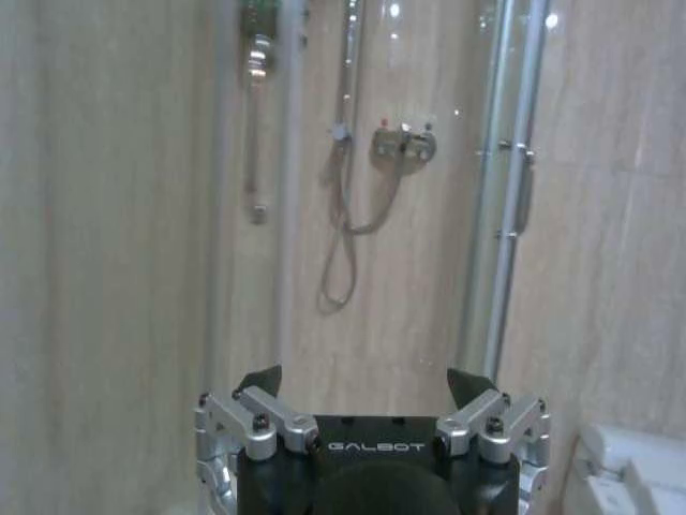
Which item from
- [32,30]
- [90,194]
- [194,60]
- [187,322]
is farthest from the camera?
[187,322]

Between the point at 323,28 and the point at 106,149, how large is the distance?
0.762 m

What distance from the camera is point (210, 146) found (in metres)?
1.061

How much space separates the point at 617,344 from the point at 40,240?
152.0cm

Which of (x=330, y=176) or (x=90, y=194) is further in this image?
(x=330, y=176)

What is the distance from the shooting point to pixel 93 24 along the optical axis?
2.049ft

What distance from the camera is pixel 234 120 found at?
3.908ft

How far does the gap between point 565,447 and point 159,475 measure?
1289 mm

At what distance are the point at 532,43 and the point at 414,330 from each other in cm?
74.0

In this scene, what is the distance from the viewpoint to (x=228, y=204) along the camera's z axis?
3.987 ft

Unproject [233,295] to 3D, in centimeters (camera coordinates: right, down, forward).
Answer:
(-43.2, 10.6, 129.8)

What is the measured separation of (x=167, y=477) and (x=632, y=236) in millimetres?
1531

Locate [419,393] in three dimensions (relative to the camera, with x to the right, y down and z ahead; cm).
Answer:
(25.0, 36.0, 123.7)

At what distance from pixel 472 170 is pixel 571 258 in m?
0.390

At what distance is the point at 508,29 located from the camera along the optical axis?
41.80 inches

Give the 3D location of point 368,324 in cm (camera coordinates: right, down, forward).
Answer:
(6.8, 17.8, 124.5)

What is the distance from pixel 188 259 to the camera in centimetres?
100.3

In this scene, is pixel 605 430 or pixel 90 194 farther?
pixel 605 430

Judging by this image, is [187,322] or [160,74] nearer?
[160,74]

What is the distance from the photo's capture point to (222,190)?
115.6 centimetres

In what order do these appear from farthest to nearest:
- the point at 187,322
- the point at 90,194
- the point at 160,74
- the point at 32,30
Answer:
the point at 187,322, the point at 160,74, the point at 90,194, the point at 32,30

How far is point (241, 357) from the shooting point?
131.5 centimetres

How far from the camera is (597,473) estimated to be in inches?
39.74
